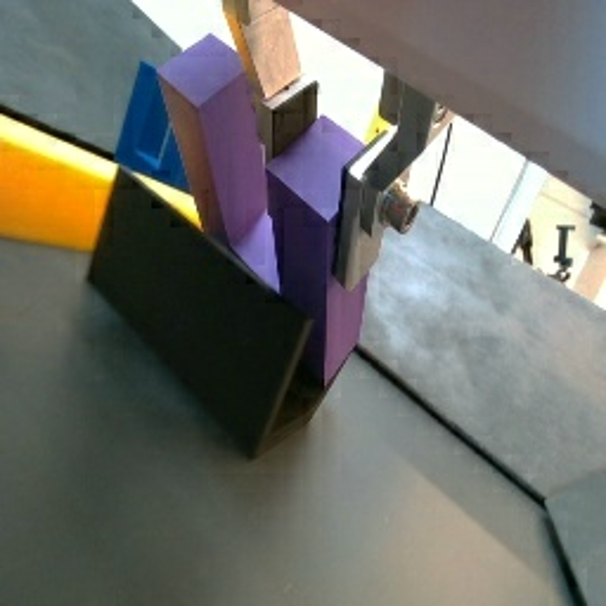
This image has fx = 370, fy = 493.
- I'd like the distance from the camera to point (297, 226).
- approx. 13.5 centimetres
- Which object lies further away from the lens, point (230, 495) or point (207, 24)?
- point (207, 24)
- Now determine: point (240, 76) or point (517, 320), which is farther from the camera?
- point (517, 320)
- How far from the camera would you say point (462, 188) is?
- approx. 56.7 centimetres
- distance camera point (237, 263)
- approx. 15.4 centimetres
